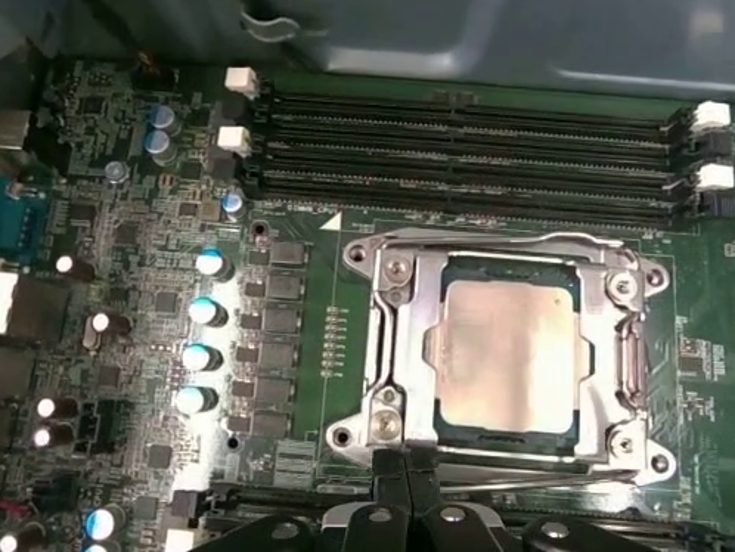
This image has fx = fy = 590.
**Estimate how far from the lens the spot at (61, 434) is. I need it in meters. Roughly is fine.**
Depth: 0.17 m.

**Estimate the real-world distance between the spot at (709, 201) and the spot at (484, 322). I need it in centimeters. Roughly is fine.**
The distance is about 8 cm.

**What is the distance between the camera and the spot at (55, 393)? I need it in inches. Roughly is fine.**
Its depth is about 7 in.

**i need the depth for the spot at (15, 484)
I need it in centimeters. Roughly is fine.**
It's 17 cm away.

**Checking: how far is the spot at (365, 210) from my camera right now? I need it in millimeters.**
The depth is 189 mm.

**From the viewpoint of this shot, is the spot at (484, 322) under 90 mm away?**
No

